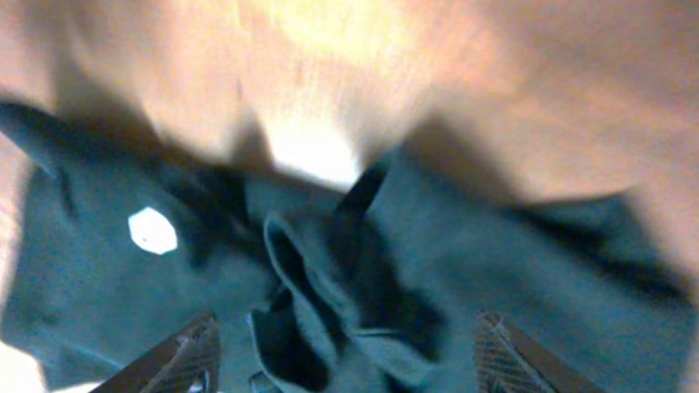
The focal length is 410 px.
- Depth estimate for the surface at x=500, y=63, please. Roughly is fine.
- 211 millimeters
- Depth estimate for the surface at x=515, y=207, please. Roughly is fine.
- 216 millimeters
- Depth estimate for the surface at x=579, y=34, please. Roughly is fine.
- 202 millimeters
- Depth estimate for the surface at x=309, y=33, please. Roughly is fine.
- 230 millimeters
